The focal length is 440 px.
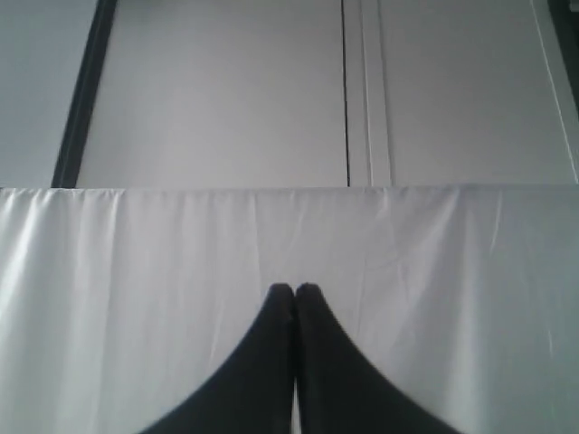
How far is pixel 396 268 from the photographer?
61.7 centimetres

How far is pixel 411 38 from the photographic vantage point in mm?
886

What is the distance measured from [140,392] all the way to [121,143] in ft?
1.538

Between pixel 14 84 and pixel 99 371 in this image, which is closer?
pixel 99 371

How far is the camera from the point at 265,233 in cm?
65.7

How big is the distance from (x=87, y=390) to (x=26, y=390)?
8.3cm

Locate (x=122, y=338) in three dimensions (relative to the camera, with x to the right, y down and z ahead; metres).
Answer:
(-0.225, 0.193, 0.610)

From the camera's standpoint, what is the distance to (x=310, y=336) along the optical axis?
0.088m

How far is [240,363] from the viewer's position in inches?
3.10

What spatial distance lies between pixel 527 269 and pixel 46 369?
0.659 meters

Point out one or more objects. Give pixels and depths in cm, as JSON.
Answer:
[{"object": "white curtain", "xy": [182, 272], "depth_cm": 64.2}]

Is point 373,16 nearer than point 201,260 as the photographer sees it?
No

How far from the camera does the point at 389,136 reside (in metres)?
0.802

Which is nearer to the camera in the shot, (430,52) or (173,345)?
(173,345)

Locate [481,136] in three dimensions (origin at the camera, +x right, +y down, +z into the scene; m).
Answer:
(0.339, -0.107, 0.785)

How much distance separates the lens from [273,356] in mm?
81

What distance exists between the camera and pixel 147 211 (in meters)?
0.693

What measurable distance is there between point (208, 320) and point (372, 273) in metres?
0.233
